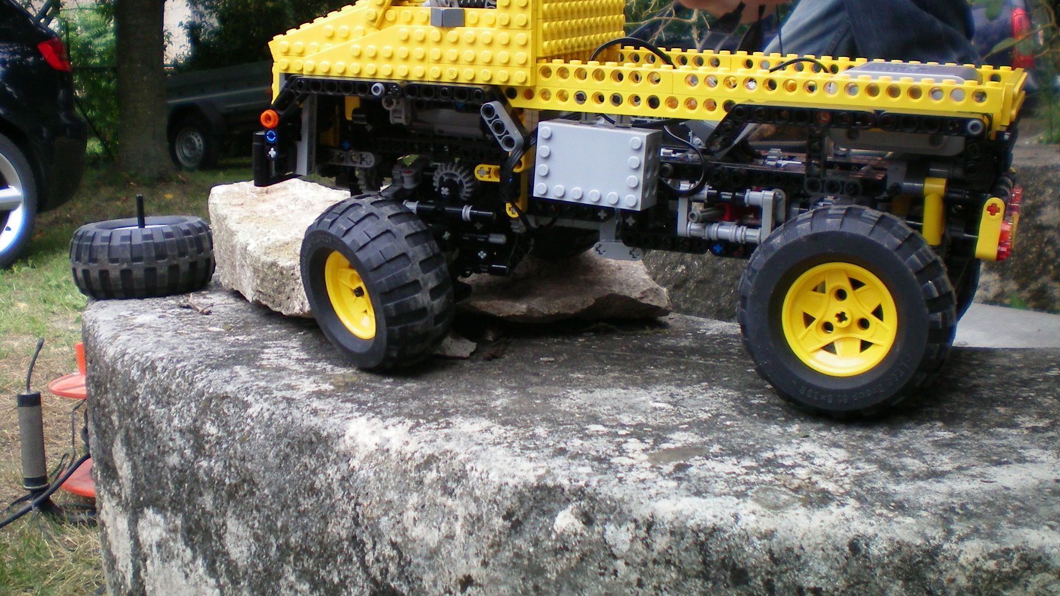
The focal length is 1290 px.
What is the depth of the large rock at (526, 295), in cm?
72.6
